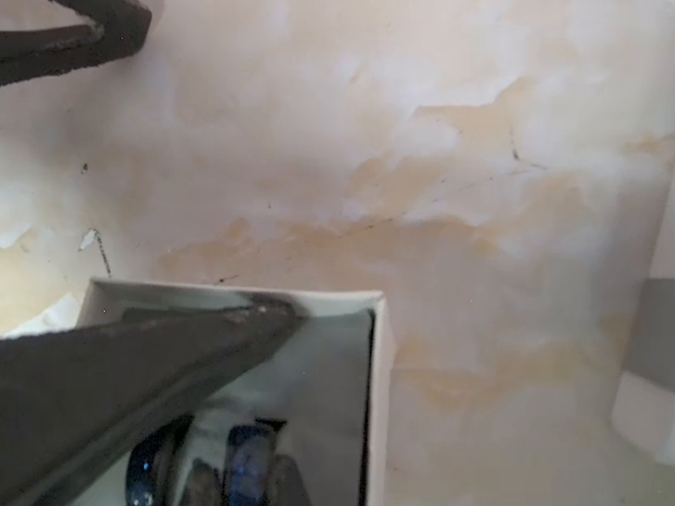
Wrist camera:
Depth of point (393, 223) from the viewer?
14.7 centimeters.
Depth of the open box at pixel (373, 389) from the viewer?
11.1 centimeters.
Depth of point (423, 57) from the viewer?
14.8 centimeters.
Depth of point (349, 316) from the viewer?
12.0 centimeters.
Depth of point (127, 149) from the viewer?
16.0 centimeters.
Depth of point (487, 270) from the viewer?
14.3 centimeters.
